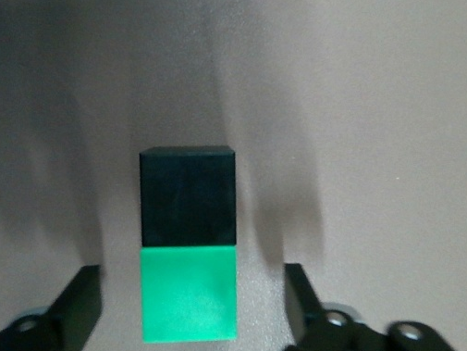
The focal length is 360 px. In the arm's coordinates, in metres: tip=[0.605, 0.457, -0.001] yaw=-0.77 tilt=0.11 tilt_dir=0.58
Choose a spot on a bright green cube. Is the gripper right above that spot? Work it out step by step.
Bright green cube: at (188, 282)
Going straight down, the gripper lands at: (192, 274)
Error right in the picture ≈ 0.000 m
Error up in the picture ≈ 0.013 m (measured parallel to the ground, though from here the point appears below the landing spot)
Picture right, in the arm's axes = (cos(yaw), sin(yaw)) = (cos(-0.77), sin(-0.77)) = (0.718, -0.696)
Picture up, in the arm's axes = (-sin(yaw), cos(yaw)) = (0.696, 0.718)
Move = error right * picture right + error up * picture up = 0.000 * (0.718, -0.696) + 0.013 * (0.696, 0.718) = (0.009, 0.009) m
New position = tip + move = (0.605, 0.457) + (0.009, 0.009) = (0.614, 0.466) m
Length of the move = sqrt(0.009^2 + 0.009^2) = 0.013 m
Lined up (within 0.02 m)? 0.013 < 0.02, so yes
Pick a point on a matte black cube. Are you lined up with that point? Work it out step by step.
Matte black cube: at (188, 184)
Going straight down, the gripper lands at: (192, 274)
Error right in the picture ≈ 0.000 m
Error up in the picture ≈ 0.046 m
Picture right, in the arm's axes = (cos(yaw), sin(yaw)) = (cos(-0.77), sin(-0.77)) = (0.718, -0.696)
Picture up, in the arm's axes = (-sin(yaw), cos(yaw)) = (0.696, 0.718)
Move = error right * picture right + error up * picture up = 0.000 * (0.718, -0.696) + 0.046 * (0.696, 0.718) = (0.032, 0.033) m
New position = tip + move = (0.605, 0.457) + (0.032, 0.033) = (0.637, 0.490) m
Length of the move = sqrt(0.032^2 + 0.033^2) = 0.046 m
Lined up (within 0.02 m)? 0.046 >= 0.02, so no
